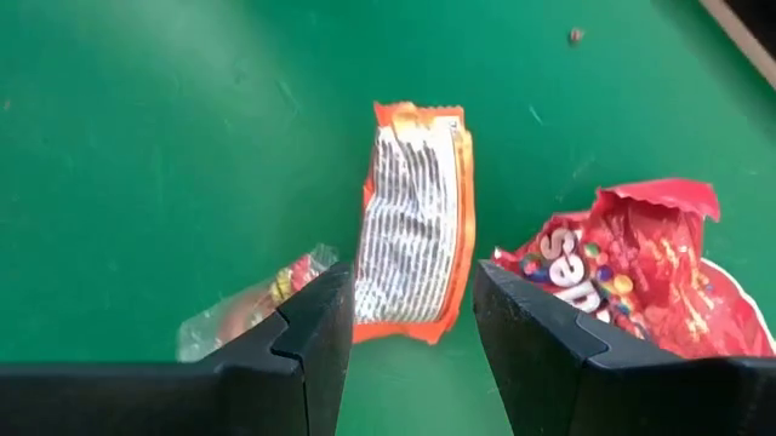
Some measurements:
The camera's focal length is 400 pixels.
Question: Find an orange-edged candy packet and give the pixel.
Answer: (416, 230)

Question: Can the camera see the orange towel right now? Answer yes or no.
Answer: no

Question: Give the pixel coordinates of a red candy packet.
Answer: (631, 273)

